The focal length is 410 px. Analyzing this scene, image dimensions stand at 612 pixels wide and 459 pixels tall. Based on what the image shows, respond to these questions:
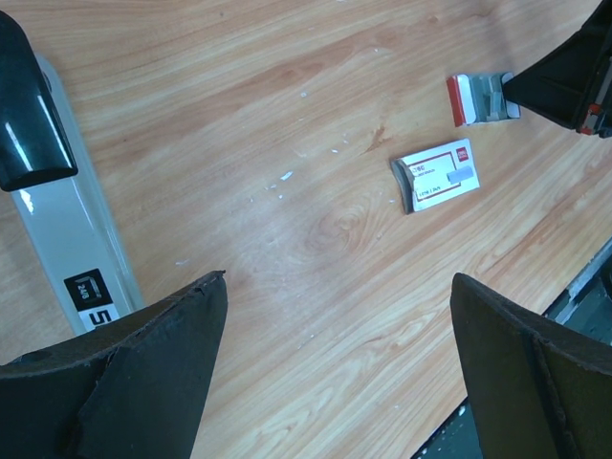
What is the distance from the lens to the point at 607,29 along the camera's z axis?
242 mm

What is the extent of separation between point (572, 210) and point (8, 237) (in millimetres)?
423

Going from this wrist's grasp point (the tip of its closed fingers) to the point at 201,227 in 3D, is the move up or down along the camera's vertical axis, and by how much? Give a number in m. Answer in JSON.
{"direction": "up", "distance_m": 0.020}

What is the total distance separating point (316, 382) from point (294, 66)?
198mm

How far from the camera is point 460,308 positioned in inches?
5.16

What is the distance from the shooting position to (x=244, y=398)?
9.38 inches

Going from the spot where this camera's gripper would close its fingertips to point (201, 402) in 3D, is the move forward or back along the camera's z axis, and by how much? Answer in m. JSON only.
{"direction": "back", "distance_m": 0.024}

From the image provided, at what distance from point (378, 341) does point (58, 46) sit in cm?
24.5

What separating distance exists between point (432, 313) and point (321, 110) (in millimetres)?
163

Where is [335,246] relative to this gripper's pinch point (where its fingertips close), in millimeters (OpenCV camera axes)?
(8, -8, 118)

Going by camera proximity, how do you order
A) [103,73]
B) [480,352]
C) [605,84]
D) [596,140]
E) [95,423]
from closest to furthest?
[95,423], [480,352], [103,73], [605,84], [596,140]

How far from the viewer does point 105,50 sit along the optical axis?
8.68 inches

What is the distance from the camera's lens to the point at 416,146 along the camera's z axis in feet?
0.975

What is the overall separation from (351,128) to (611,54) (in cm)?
16.8

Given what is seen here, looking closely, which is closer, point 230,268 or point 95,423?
point 95,423

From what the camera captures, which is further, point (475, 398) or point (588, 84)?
point (588, 84)

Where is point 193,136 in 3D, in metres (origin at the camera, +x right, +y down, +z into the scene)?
(-0.062, -0.052, 0.235)

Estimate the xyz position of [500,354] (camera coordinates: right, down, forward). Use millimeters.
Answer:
(48, 31, 98)

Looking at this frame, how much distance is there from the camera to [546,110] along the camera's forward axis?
297 mm

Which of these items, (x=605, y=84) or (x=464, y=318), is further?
(x=605, y=84)

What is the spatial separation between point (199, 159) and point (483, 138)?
0.737 ft

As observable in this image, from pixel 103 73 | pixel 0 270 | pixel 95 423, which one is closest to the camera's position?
pixel 95 423

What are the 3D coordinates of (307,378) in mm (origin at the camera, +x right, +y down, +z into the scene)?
(1, 92, 254)

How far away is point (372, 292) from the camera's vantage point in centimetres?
27.6

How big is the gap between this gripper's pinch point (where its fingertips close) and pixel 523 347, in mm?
73

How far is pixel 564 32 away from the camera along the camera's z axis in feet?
1.235

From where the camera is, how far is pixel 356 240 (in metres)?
0.273
